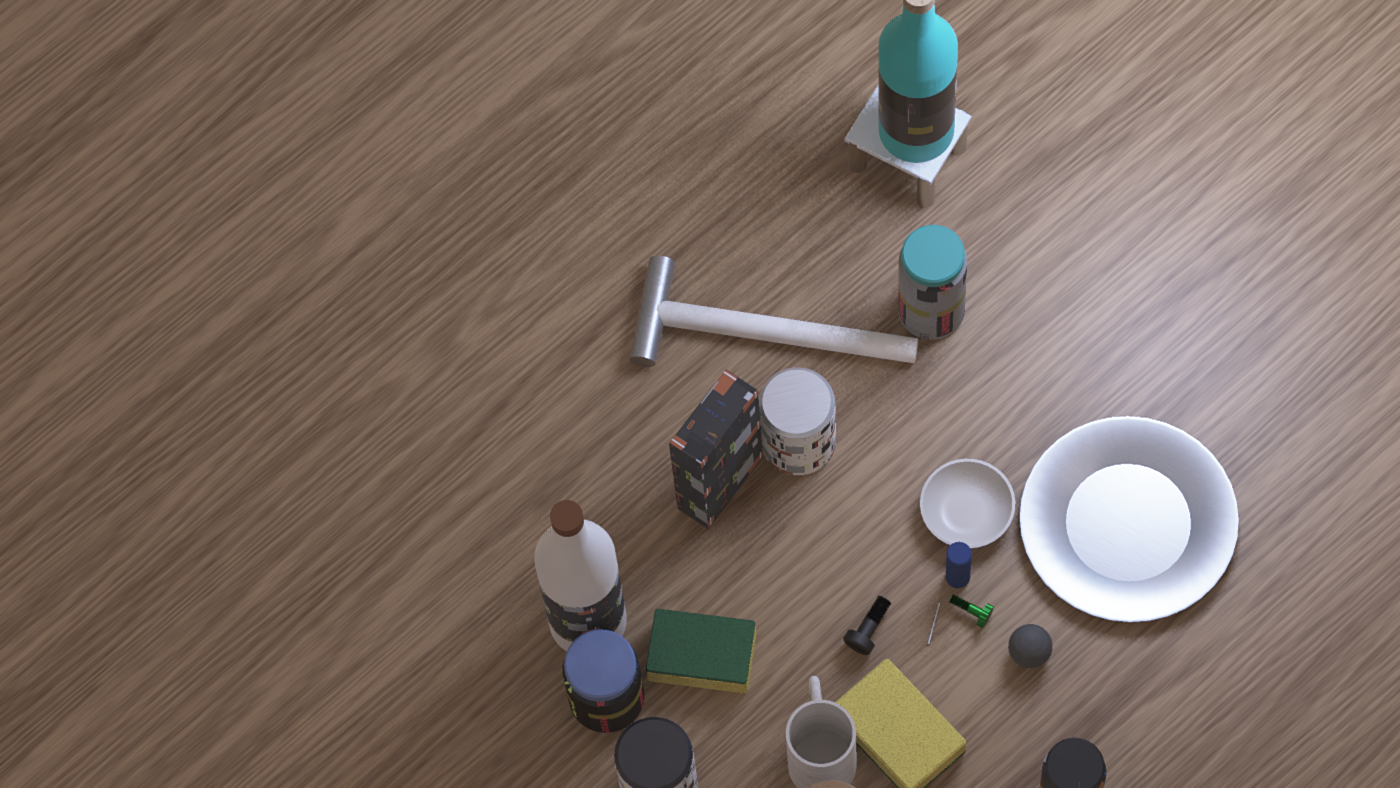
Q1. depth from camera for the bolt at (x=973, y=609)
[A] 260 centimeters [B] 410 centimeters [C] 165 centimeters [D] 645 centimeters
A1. [B] 410 centimeters

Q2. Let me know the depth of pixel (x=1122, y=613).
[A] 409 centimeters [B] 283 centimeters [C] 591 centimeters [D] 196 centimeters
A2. [A] 409 centimeters

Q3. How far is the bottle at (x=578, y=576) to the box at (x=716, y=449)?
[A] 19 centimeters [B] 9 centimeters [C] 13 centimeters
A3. [A] 19 centimeters

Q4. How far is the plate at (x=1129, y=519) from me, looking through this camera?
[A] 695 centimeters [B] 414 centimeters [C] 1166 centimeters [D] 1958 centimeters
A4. [B] 414 centimeters

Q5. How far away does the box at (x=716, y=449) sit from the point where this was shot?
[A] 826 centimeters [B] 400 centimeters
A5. [B] 400 centimeters

